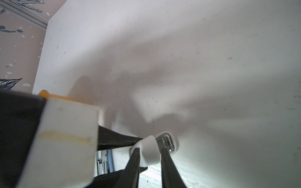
How far in front of the tool tip does the metal channel at pixel column 167, row 142 sit along the approach axis, ignoring sideways offset (millimeters)? About 31 mm along the axis.
Estimate how far the metal channel at pixel column 167, row 142 sits to the left or right of the gripper tips. Report lengths in millimeters. Something like 24 mm to the right.
